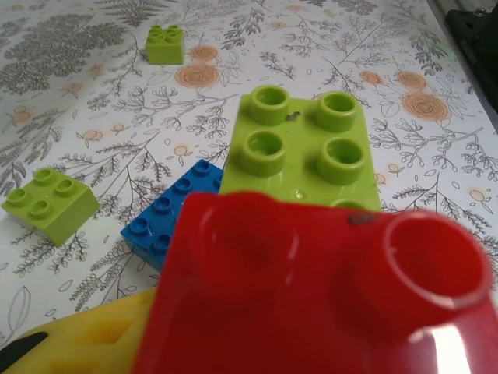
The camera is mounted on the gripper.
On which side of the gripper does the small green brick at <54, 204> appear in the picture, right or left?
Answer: left
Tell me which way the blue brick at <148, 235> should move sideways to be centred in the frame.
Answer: right
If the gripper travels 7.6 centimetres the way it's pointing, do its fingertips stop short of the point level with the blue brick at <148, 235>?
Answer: no
